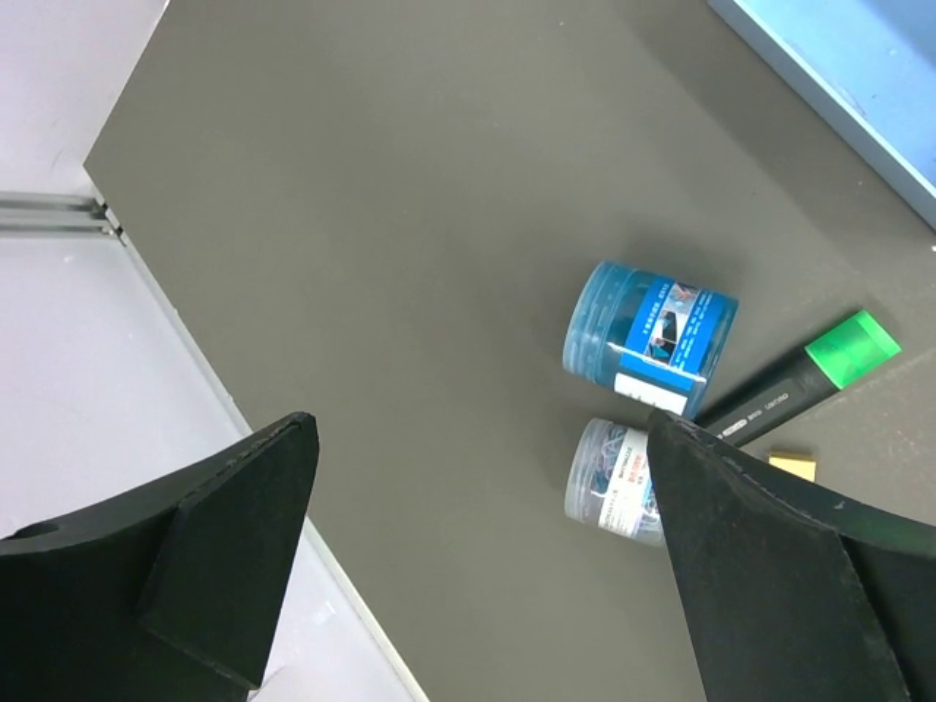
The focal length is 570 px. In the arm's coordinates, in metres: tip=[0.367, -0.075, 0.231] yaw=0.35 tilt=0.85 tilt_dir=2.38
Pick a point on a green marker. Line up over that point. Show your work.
Green marker: pixel (824, 366)
Going straight down, the gripper lands at: (618, 357)
Gap right in the image ≈ 0.091 m
Gap up in the image ≈ -0.005 m
Image right, in the arm's axes = (cos(yaw), sin(yaw)) = (cos(0.35), sin(0.35)) = (0.939, 0.343)
Image up, in the arm's axes = (-sin(yaw), cos(yaw)) = (-0.343, 0.939)
Move = gap right · image right + gap up · image up = 0.091 · (0.939, 0.343) + (-0.005) · (-0.343, 0.939) = (0.087, 0.027) m
New position = tip + move = (0.367, -0.075) + (0.087, 0.027) = (0.454, -0.048) m
Distance to move = √(0.087² + 0.027²) = 0.091 m
Lined up to begin with (within 0.02 m)? 0.091 ≥ 0.02, so no
